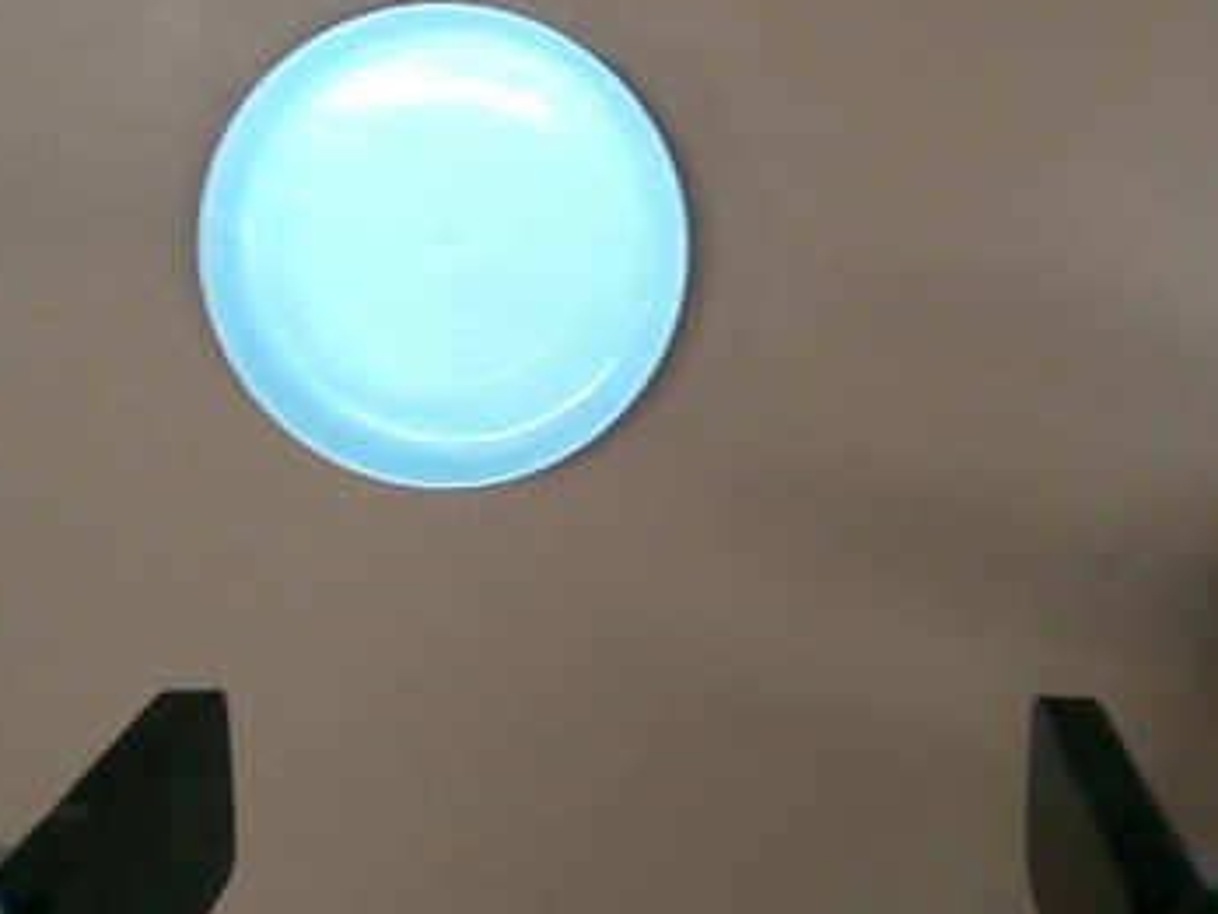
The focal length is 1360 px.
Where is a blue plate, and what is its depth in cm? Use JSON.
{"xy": [449, 250], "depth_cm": 52.7}
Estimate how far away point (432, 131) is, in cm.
52.3
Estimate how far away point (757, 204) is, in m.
0.535
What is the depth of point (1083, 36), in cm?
53.3
